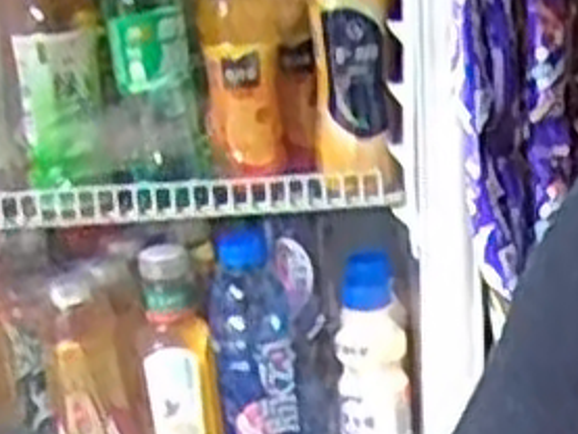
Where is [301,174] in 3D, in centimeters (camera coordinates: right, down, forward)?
(1.0, -3.4, 106.2)

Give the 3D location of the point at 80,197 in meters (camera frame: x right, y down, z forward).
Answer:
(-0.158, -0.015, 1.047)

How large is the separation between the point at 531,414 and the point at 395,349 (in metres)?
0.82

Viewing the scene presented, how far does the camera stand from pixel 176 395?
1.11 metres

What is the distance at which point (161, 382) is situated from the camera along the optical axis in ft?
3.62

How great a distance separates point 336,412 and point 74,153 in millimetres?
324

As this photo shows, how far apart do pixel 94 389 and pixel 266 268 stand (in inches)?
6.61

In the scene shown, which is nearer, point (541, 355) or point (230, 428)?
point (541, 355)

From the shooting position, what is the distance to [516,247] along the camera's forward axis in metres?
0.95

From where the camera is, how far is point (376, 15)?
1.04 metres

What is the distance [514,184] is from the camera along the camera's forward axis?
3.109ft

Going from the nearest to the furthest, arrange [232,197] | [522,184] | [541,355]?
[541,355] < [522,184] < [232,197]

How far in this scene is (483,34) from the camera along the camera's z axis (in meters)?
0.92

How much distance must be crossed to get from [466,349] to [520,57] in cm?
23.9

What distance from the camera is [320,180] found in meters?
1.06

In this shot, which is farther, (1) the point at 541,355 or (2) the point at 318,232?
(2) the point at 318,232

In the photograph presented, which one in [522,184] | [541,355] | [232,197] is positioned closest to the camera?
[541,355]

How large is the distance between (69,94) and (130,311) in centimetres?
19.5

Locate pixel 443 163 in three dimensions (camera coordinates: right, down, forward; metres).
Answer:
(0.121, -0.042, 1.050)

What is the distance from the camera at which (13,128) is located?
1130 mm

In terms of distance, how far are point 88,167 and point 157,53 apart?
0.10 meters

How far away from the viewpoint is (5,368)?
1152mm
